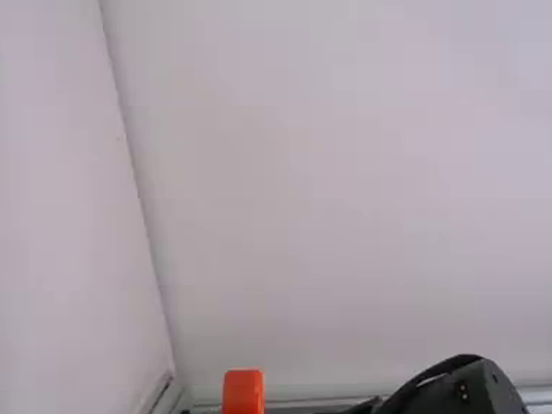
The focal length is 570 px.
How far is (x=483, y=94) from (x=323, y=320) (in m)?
0.445

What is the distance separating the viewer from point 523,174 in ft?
2.909

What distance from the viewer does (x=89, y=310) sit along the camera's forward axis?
75.0 cm

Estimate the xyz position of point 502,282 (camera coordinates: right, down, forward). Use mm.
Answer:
(366, 124, 923)

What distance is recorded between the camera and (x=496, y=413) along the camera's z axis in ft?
0.739

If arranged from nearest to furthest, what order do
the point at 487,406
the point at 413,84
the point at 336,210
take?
the point at 487,406, the point at 413,84, the point at 336,210

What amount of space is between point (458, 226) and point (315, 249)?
0.767 ft

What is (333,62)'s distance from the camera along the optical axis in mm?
895

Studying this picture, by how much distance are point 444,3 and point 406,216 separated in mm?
322

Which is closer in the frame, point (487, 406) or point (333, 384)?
point (487, 406)

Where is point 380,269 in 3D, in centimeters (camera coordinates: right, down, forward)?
(17.4, 10.6, 94.9)

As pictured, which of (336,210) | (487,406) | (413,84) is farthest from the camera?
(336,210)

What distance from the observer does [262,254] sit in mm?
975

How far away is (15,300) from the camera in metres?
0.596

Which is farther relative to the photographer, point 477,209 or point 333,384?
point 333,384

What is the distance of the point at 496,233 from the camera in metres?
0.909

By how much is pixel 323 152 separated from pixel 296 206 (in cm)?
9.9

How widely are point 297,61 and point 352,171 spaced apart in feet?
0.634

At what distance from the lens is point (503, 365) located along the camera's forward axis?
951 mm

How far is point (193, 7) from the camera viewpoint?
910 mm

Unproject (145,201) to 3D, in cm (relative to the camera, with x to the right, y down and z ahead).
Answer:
(-22.8, -0.8, 98.6)

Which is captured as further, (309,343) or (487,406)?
(309,343)

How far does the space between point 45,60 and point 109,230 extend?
257 millimetres
